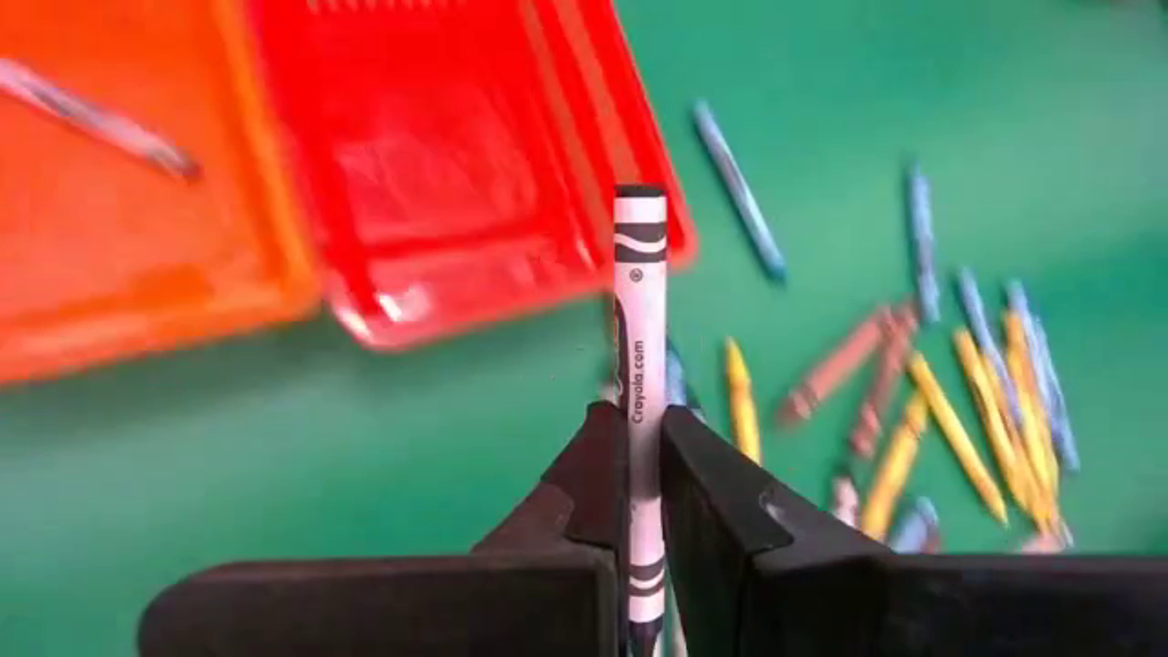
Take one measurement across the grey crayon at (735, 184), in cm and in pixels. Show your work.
True span: about 9.5 cm
Edges: (697, 102), (781, 280)
Apparent span = sqrt((781 - 697)^2 + (280 - 102)^2) = 197 px
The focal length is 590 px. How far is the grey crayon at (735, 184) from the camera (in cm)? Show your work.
Distance = focal length * true span / apparent span = 590 * 9.5 / 197 = 28.5 cm
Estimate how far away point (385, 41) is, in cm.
22.9
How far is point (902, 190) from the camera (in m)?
0.325
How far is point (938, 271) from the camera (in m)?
0.323
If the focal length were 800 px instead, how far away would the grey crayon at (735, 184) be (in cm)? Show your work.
Distance = focal length * true span / apparent span = 800 * 9.5 / 197 = 38.6 cm
